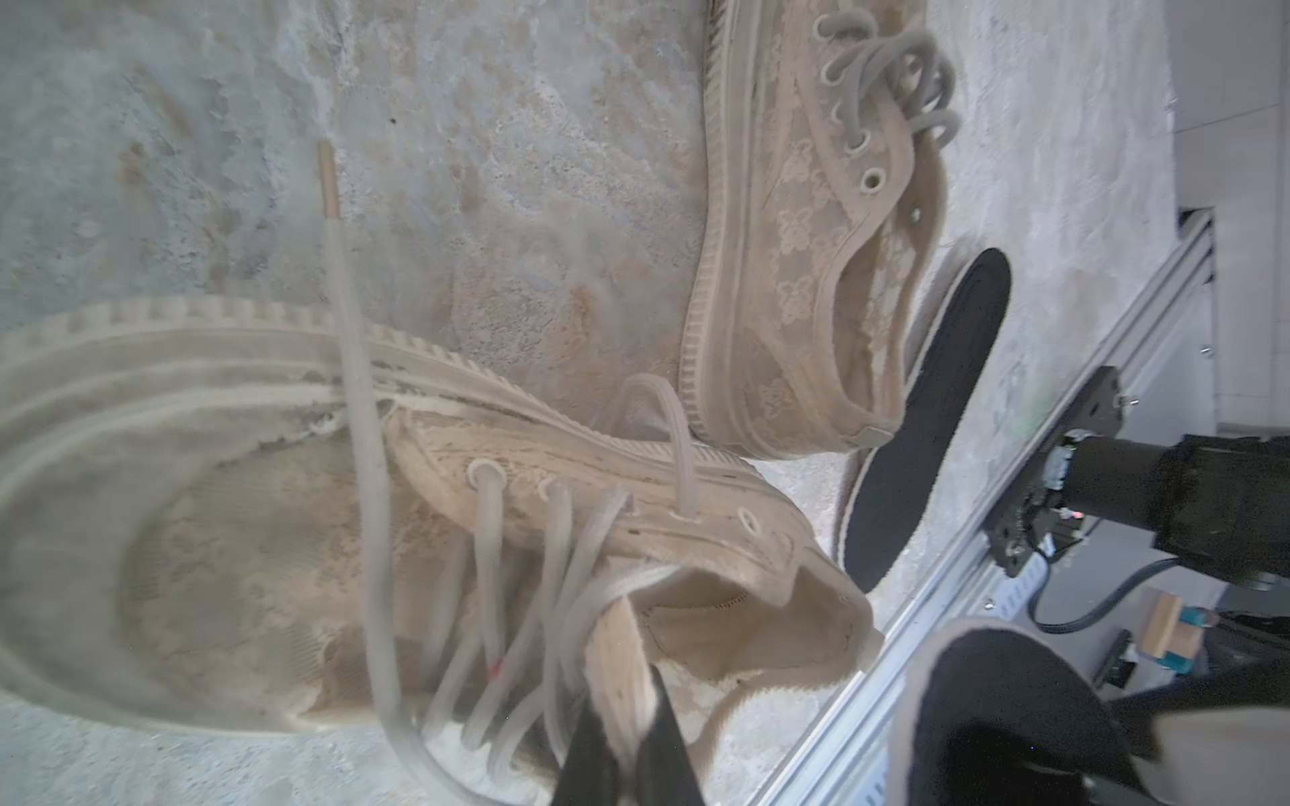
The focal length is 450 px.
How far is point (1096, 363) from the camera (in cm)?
40.9
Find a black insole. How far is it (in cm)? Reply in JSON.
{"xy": [897, 482], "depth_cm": 30.9}
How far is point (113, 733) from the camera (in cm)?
15.5
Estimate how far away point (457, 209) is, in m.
0.173
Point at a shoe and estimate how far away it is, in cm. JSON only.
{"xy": [826, 174], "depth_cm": 16.1}
